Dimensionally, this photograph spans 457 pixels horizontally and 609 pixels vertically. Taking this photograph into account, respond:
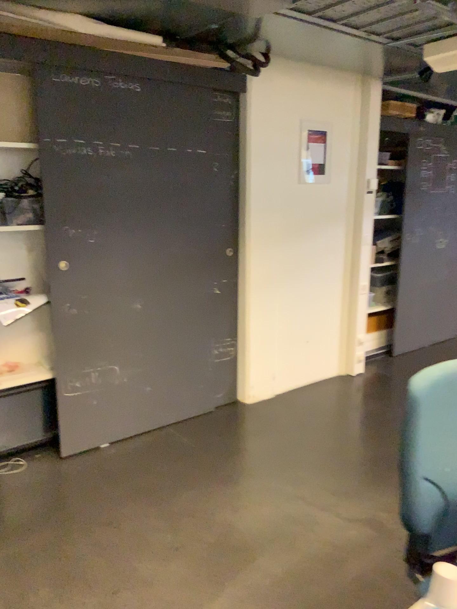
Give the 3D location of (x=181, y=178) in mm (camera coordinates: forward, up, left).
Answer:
(2943, 719, 281)

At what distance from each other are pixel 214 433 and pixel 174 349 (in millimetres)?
560

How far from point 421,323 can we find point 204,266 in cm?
258

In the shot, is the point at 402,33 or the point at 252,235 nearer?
the point at 402,33

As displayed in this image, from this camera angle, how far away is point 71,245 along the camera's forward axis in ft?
8.59

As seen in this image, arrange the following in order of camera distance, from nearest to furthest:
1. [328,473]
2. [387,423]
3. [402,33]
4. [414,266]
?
[402,33], [328,473], [387,423], [414,266]

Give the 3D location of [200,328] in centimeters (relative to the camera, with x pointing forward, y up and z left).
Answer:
(321, -16, 19)

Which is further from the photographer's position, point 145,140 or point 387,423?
point 387,423

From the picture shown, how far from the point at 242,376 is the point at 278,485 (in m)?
1.04

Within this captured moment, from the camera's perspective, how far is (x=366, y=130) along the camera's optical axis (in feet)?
12.3

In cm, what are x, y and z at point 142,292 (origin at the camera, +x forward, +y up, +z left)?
(292, 6, 50)

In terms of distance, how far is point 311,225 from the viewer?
3621 mm

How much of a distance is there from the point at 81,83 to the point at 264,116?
118 cm

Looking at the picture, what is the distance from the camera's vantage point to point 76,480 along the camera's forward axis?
8.44 feet

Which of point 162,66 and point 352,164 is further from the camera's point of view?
point 352,164

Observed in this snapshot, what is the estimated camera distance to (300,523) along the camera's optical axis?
223 cm

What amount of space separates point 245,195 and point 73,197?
1110 millimetres

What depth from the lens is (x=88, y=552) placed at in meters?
2.06

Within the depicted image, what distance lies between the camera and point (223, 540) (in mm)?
2127

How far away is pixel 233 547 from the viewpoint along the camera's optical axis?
208 cm

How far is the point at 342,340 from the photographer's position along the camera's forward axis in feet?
13.1

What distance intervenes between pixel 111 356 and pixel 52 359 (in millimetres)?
323

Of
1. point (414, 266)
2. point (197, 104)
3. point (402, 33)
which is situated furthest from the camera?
point (414, 266)
